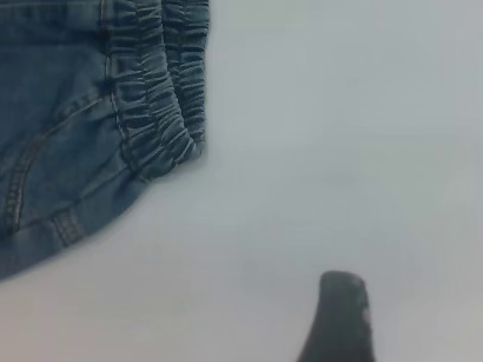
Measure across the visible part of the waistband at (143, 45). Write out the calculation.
Actual size: about 6.9 cm
Edge pixels: (107, 45), (205, 45)
Size in the image = 205 - 107 = 98 px
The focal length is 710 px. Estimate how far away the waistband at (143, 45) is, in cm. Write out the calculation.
Depth = focal length * actual size / size in the image = 710 * 6.9 / 98 = 50.0 cm
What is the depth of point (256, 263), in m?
0.44
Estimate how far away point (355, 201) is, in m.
0.46
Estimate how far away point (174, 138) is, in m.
0.48
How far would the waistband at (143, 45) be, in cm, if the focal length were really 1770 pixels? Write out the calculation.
Depth = focal length * actual size / size in the image = 1770 * 6.9 / 98 = 124.6 cm
